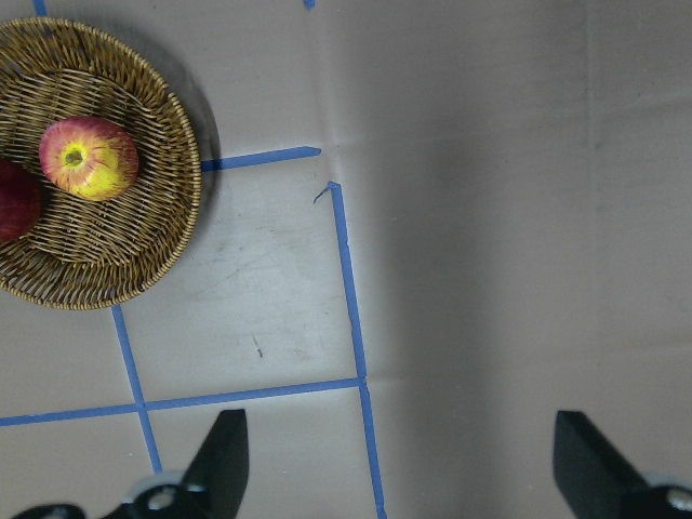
The photo places the spot at (223, 416) at a depth of 6 inches.
Judging by eye, the spot at (303, 290) is 20 inches from the camera.
Looking through the camera, the spot at (205, 305) is about 20 inches away.
The real-world distance between the spot at (28, 207) and the spot at (223, 416) is approximately 16 inches.
The segment joining the spot at (302, 342) and the spot at (303, 290) has a length of 2 inches.
The photo places the spot at (28, 207) at a depth of 17 inches.
The spot at (302, 342) is at a depth of 20 inches.
The spot at (423, 211) has a depth from the camera of 19 inches.
